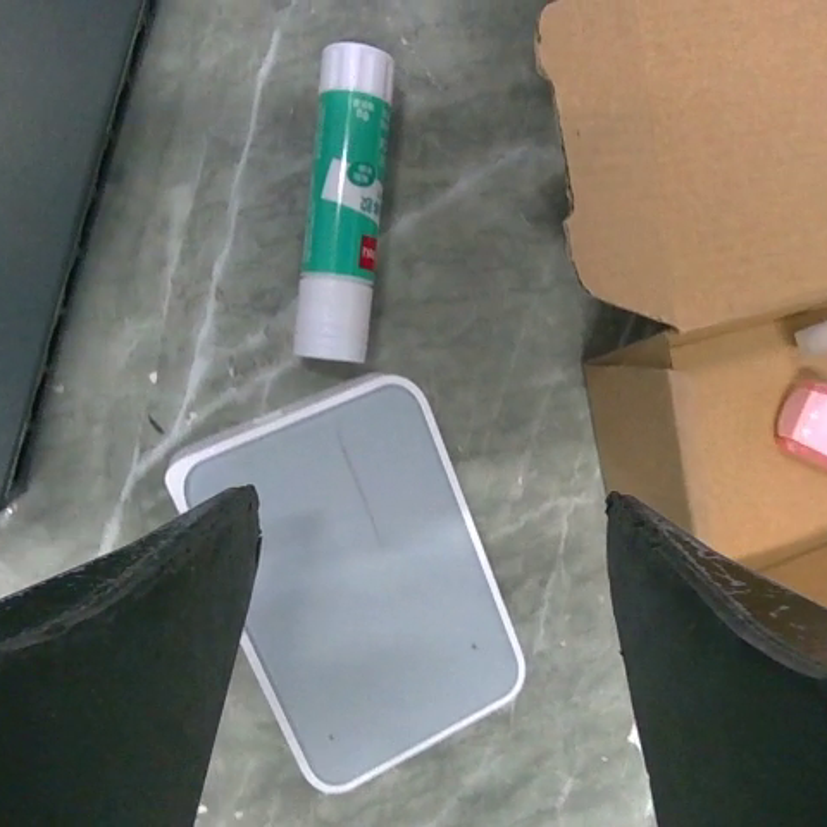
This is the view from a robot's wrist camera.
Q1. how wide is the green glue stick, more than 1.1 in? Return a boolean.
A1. False

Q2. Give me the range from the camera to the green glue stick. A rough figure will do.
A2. 8 in

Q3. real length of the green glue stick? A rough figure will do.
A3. 3 in

